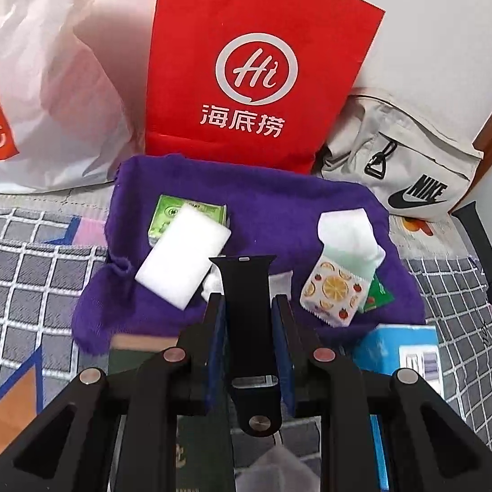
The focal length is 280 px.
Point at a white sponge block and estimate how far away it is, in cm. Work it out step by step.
Pixel: (184, 262)
Edge pixels: (157, 295), (209, 216)
Size in the image = √((209 - 157)² + (295 - 216)²) = 95 px
Physical size ≈ 7.9 cm
Depth = focal length × physical size / size in the image = 280 × 7.9 / 95 = 23.3 cm
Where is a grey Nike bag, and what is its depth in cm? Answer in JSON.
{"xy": [400, 172], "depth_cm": 36.1}
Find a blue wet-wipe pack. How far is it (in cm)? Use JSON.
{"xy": [409, 361], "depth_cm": 20.3}
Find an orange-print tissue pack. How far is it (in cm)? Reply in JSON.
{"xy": [335, 289], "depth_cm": 27.6}
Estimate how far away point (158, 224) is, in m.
0.259
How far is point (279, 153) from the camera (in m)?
0.340
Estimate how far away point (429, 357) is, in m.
0.209
